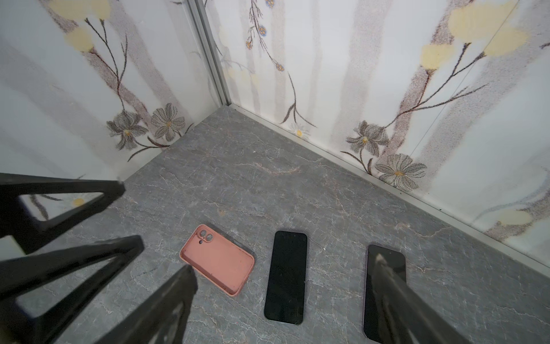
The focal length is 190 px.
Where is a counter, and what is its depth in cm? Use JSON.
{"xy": [253, 184], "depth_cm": 49.8}
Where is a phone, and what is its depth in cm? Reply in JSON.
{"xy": [285, 276], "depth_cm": 37.0}
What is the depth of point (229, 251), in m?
0.41
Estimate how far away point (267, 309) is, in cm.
34.1
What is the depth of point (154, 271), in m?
0.39
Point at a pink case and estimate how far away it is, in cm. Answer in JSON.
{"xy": [217, 259], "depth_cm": 39.9}
